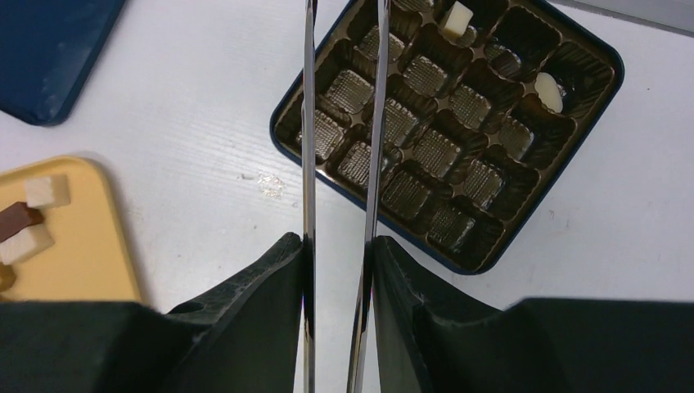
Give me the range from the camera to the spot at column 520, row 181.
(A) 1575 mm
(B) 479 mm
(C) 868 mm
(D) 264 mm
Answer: D
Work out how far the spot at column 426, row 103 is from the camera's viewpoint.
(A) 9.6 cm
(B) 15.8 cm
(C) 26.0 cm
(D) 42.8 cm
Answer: C
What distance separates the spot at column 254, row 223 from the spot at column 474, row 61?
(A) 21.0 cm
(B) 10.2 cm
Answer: A
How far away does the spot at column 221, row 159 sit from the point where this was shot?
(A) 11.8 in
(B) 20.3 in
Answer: A
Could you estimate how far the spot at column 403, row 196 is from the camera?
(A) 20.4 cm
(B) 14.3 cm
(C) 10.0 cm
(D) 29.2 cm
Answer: D
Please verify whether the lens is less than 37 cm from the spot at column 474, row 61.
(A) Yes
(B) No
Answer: A
